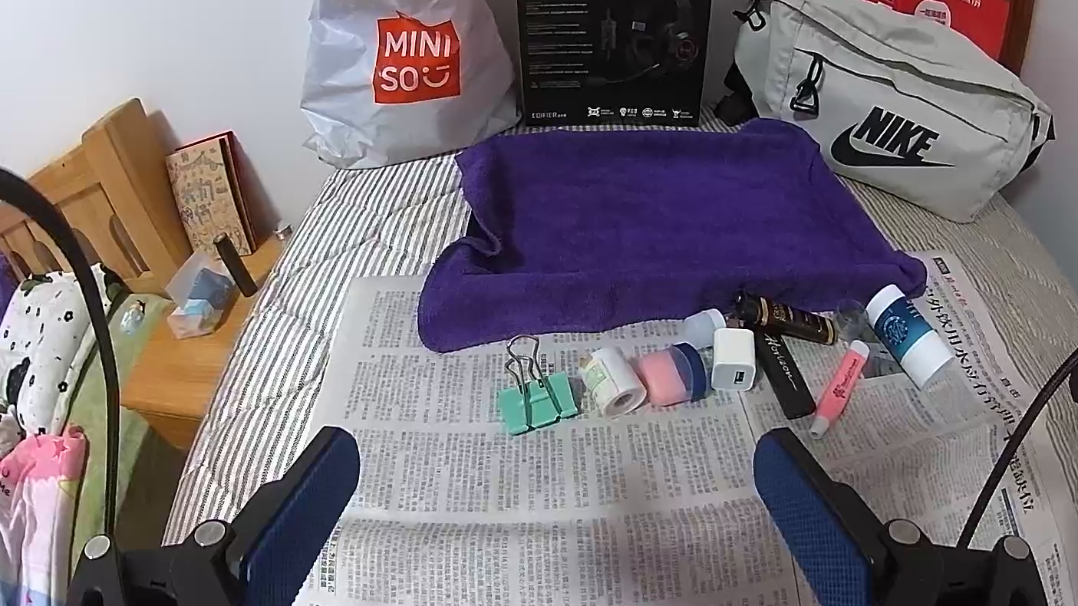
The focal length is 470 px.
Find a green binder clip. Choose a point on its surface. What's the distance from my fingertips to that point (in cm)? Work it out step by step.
Where the fingertips would meet: at (557, 419), depth ≈ 13.1 cm
Green binder clip: at (541, 399), depth ≈ 26.1 cm
Ahead = object depth − fingertip depth = 26.1 − 13.1 = 13.0 cm
Right of the fingertips ≈ -0.9 cm
Down from the fingertips ≈ 2.3 cm
Straight-line distance = √(ahead² + right² + down²) = √(13.0² + (-0.9)² + 2.3²) = 13.2 cm
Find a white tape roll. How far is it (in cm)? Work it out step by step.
Location: (609, 378)
Opposite edges: (594, 352), (629, 411)
Size in pixels = √((629 − 594)² + (411 − 352)²) = 69 px
Actual size ≈ 4.0 cm
Depth = focal length × actual size / size in pixels = 470 × 4.0 / 69 = 27.2 cm
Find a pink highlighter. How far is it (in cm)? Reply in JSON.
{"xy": [831, 406], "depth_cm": 24.5}
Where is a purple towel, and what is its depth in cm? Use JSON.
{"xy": [592, 229], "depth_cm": 38.0}
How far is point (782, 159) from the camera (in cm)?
43.0
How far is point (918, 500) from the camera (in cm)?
19.8
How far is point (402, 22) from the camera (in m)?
0.368
